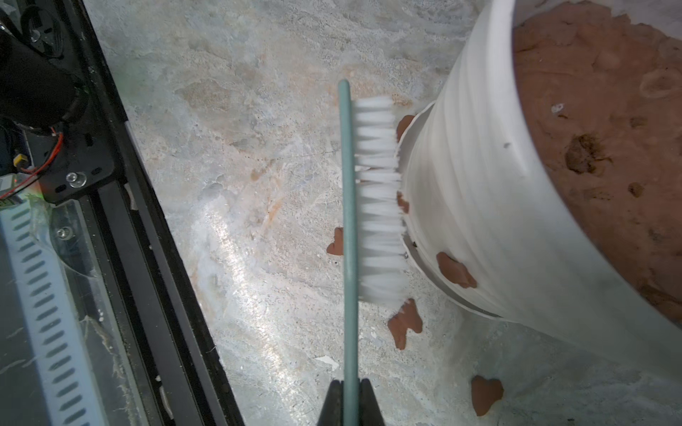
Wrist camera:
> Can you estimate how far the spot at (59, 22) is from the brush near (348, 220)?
44.1cm
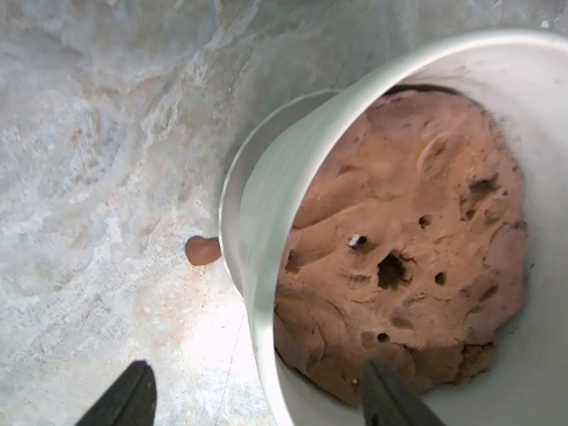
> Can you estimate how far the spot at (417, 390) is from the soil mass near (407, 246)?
9.0cm
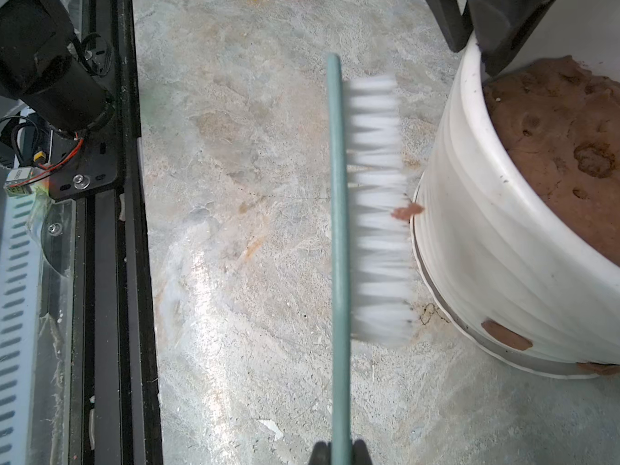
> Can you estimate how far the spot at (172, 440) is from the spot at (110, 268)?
15.3cm
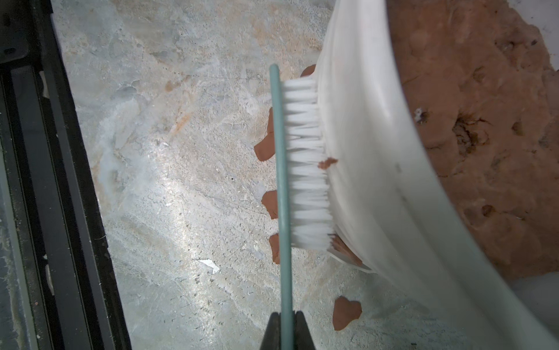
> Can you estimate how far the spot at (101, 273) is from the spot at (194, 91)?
19.2cm
